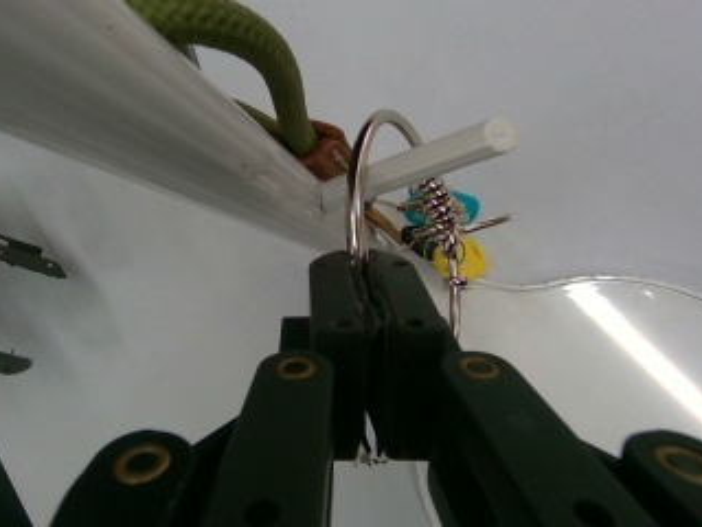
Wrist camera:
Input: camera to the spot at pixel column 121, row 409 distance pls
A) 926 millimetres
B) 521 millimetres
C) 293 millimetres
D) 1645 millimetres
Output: C
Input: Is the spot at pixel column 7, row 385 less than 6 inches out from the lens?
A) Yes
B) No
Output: B
